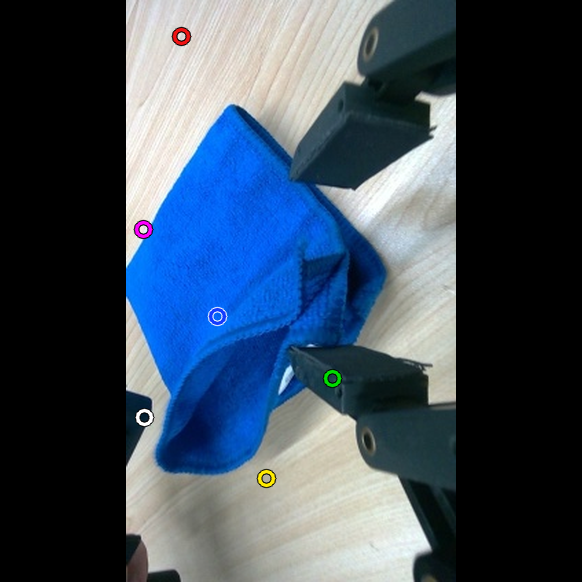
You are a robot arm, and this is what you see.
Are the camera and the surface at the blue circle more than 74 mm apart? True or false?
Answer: True
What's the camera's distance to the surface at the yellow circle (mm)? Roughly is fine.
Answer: 187
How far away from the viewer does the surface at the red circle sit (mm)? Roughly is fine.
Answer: 201
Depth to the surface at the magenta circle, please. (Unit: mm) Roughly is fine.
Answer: 242
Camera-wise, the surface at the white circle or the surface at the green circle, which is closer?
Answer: surface at the green circle
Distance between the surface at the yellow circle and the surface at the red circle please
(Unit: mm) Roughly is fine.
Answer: 297
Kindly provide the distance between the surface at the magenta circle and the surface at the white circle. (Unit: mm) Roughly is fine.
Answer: 146
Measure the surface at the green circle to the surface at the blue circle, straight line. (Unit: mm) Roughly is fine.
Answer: 116
